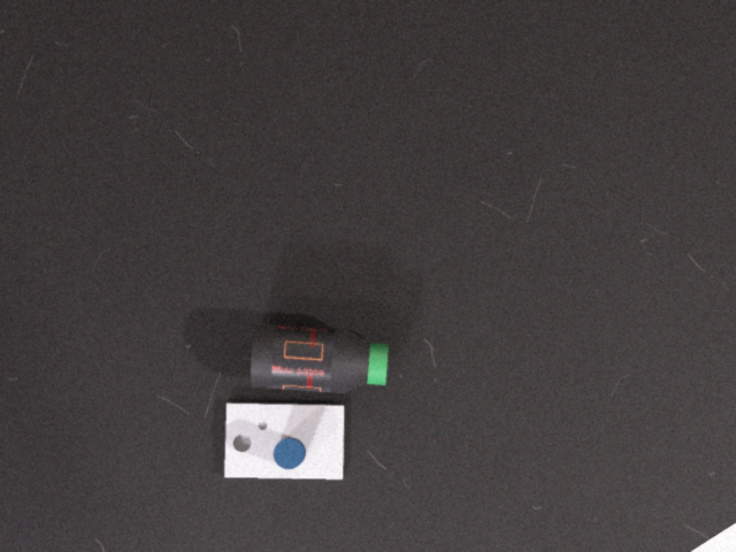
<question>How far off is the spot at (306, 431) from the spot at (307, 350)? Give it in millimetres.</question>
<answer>69</answer>
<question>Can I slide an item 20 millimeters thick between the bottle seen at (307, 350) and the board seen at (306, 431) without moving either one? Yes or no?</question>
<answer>No</answer>
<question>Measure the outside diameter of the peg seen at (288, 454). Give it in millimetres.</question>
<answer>22</answer>
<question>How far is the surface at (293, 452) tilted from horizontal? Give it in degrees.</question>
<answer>0</answer>
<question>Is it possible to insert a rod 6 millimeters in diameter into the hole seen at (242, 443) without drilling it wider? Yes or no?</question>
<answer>Yes</answer>
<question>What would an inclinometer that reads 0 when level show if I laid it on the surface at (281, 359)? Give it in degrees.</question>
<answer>7</answer>
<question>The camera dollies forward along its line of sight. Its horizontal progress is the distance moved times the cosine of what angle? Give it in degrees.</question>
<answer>83</answer>
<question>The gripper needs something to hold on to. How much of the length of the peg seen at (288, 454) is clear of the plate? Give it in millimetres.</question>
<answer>33</answer>
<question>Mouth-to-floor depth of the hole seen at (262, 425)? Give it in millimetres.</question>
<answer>3</answer>
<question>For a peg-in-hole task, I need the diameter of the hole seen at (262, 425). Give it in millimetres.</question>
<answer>7</answer>
